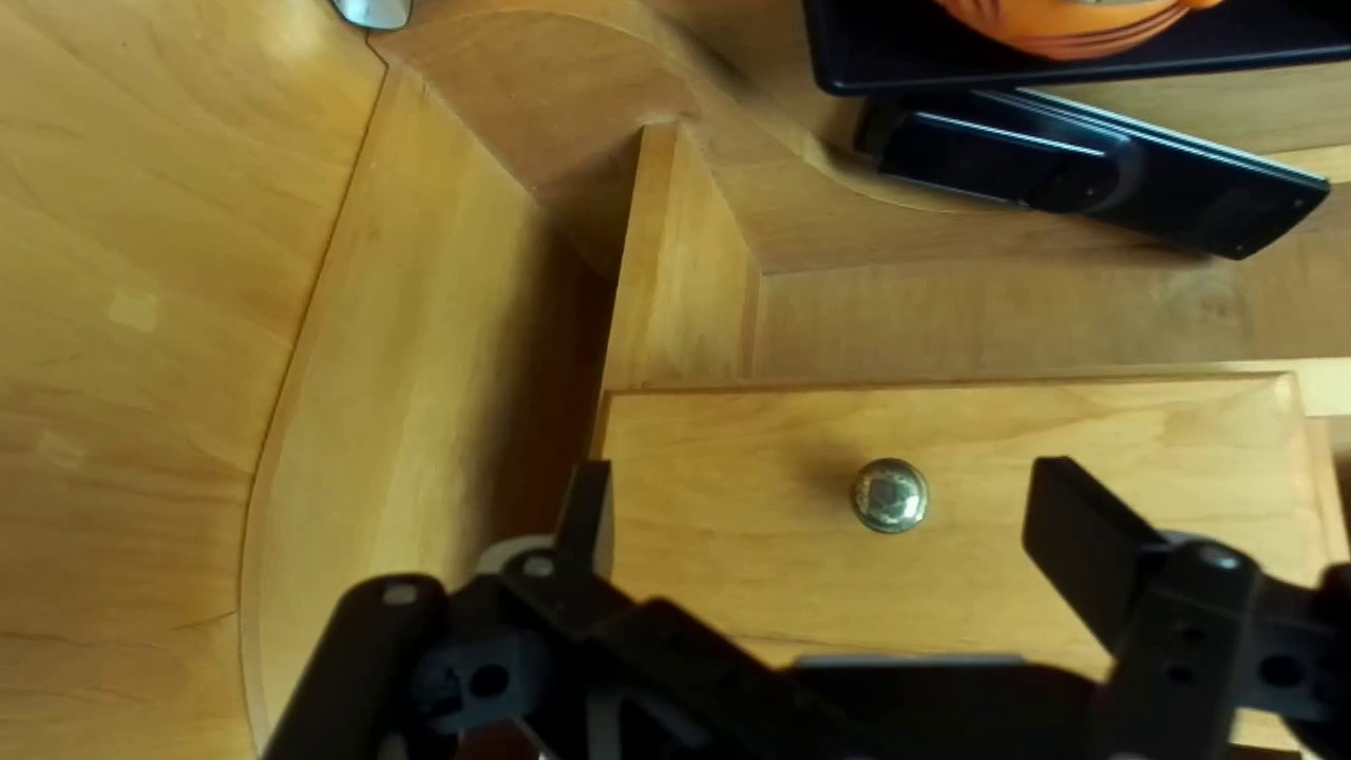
The round metal knob appears at a camera distance of twenty-two centimetres.
A string stretched from the curved side panel at x=347, y=442 to the round metal knob at x=890, y=497 would measure twenty centimetres.
The photo places the curved side panel at a depth of thirty centimetres.
The width across the round metal knob works out to two centimetres.
